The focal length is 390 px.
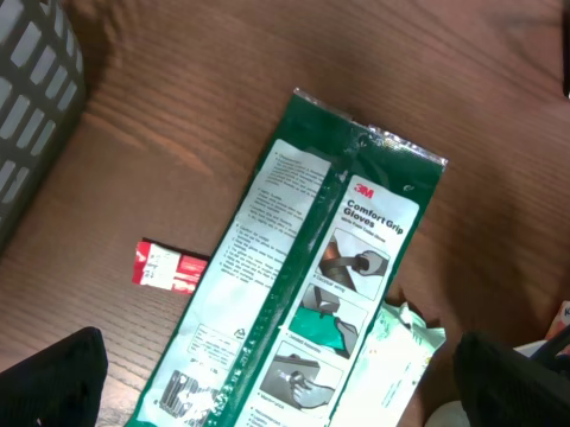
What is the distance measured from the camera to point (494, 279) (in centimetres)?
34.5

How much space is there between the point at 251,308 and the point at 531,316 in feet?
0.830

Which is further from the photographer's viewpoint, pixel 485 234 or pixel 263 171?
pixel 485 234

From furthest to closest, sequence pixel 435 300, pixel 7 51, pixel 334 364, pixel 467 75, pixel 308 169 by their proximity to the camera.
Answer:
1. pixel 467 75
2. pixel 435 300
3. pixel 308 169
4. pixel 334 364
5. pixel 7 51

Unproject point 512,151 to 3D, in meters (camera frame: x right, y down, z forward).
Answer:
(0.213, -0.059, 0.364)

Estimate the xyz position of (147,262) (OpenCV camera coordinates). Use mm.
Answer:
(-108, 39, 301)

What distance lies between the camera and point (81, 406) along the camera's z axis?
86 millimetres

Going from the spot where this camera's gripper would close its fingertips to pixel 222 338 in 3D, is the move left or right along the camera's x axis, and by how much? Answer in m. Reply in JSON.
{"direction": "left", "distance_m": 0.044}

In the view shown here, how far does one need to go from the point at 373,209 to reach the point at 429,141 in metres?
0.099

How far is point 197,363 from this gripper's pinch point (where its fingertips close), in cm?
21.2

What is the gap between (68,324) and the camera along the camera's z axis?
11.49 inches

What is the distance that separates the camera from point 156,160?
1.035 ft

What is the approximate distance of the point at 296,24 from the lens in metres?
0.349

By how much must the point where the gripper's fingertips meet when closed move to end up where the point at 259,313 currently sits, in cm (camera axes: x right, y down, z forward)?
(-1.6, 4.2, 19.5)

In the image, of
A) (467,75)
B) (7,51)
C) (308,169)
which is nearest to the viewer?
(7,51)

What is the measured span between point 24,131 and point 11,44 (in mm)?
61

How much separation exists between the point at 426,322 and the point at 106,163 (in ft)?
0.983

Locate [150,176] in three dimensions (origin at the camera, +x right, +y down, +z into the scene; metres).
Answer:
(-0.110, -0.031, 0.313)

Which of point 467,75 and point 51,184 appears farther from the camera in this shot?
point 467,75

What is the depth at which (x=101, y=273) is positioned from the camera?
299 millimetres

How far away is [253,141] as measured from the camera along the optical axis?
32.9cm

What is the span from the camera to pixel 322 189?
12.12 inches

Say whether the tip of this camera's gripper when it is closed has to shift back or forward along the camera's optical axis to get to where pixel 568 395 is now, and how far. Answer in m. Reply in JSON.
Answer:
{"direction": "back", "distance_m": 0.033}

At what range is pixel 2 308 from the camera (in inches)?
11.29

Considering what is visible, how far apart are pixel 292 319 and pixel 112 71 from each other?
25.1cm

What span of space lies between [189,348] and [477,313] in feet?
0.809

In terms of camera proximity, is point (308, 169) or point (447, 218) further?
point (447, 218)
